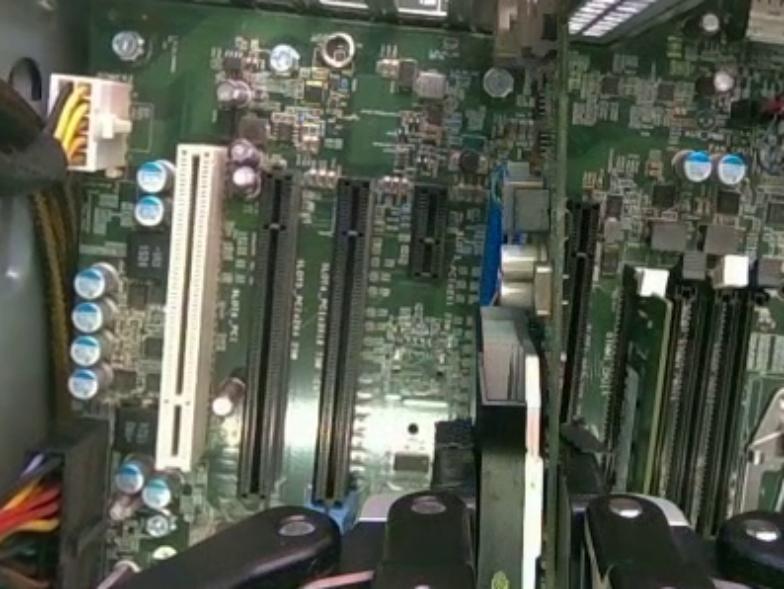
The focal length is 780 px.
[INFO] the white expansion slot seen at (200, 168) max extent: 0.08 m
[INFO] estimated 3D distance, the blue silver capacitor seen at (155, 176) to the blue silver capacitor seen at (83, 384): 0.06 m
